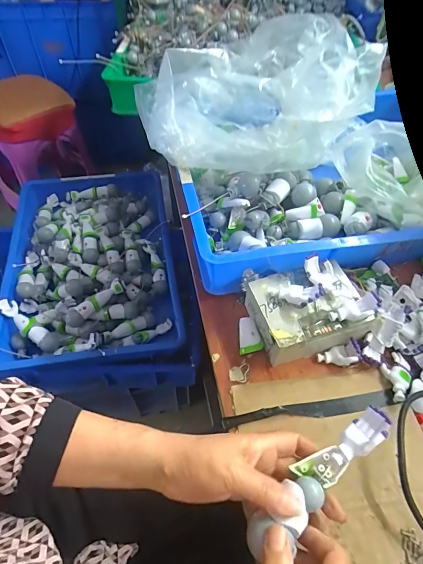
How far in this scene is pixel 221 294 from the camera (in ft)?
1.515

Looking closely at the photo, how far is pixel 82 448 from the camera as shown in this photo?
0.285 m

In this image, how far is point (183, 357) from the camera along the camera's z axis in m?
0.767

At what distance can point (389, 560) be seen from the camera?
0.988ft

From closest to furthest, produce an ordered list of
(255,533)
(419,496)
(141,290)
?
(255,533) < (419,496) < (141,290)

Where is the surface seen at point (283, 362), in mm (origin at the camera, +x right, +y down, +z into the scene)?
(86, 96, 409)

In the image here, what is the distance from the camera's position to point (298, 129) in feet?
1.486

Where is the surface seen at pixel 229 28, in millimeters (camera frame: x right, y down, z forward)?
(37, -526, 715)

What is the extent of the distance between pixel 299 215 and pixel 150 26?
670mm

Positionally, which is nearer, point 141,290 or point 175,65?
point 175,65

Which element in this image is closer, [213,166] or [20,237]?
[213,166]

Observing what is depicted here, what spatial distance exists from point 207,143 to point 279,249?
18.9cm

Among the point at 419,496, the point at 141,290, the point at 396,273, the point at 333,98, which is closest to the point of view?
the point at 419,496

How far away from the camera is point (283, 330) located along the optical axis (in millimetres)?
383

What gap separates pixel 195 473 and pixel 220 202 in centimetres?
35.7

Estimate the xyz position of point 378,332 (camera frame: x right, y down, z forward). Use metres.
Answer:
(0.200, 0.060, 0.413)

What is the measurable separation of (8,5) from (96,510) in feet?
5.441

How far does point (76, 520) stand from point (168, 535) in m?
0.114

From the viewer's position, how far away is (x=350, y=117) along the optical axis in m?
0.445

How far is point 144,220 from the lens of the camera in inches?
37.45

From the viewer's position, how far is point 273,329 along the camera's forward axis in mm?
383

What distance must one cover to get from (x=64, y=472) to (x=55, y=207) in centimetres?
83.1

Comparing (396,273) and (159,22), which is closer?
(396,273)
